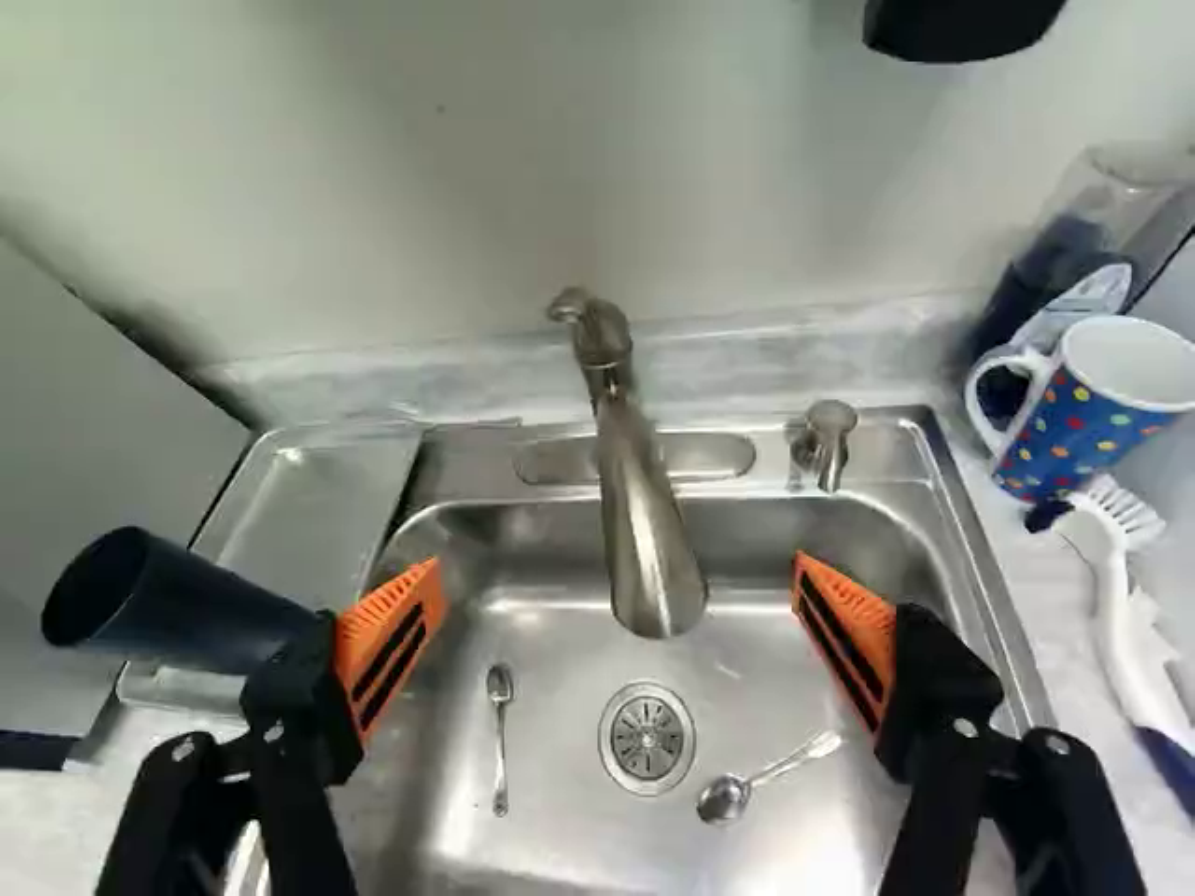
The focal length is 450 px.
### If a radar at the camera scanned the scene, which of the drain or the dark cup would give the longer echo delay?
the drain

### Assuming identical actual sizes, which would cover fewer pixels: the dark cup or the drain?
the drain

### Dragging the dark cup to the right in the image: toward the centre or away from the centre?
toward the centre

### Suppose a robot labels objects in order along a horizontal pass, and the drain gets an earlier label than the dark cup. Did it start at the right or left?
right

